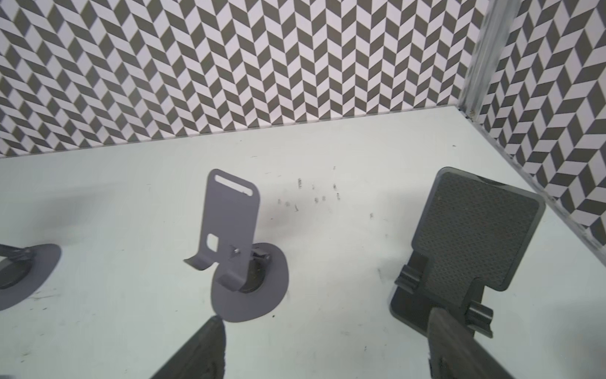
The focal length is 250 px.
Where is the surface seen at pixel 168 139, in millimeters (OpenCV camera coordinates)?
(-250, -88, 484)

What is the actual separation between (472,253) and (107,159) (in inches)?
22.25

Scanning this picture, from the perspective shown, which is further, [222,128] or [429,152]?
[222,128]

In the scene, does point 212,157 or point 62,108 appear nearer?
point 212,157

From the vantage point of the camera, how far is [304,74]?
46.1cm

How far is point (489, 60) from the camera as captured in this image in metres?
0.43

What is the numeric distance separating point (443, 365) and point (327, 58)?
460 millimetres

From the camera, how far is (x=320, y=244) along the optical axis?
0.29 metres

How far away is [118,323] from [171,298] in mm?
49

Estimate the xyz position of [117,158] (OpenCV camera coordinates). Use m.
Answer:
(-0.330, -0.051, 0.466)

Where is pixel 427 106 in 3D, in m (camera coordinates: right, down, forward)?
(0.267, -0.167, 0.507)

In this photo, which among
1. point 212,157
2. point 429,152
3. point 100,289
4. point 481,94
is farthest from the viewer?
point 481,94

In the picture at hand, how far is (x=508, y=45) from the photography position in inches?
15.82

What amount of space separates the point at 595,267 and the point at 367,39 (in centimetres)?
42.0

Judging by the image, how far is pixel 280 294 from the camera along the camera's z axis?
25.3 centimetres

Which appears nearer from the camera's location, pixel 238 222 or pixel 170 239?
pixel 238 222

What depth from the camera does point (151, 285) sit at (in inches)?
11.07

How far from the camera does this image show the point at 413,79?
47.1 centimetres

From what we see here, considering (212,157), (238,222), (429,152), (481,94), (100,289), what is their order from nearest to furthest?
1. (238,222)
2. (100,289)
3. (429,152)
4. (212,157)
5. (481,94)

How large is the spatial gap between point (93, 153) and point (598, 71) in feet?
2.55

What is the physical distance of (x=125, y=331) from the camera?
25.0 cm

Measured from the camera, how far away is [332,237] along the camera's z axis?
296mm

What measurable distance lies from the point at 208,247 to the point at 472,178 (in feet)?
0.73
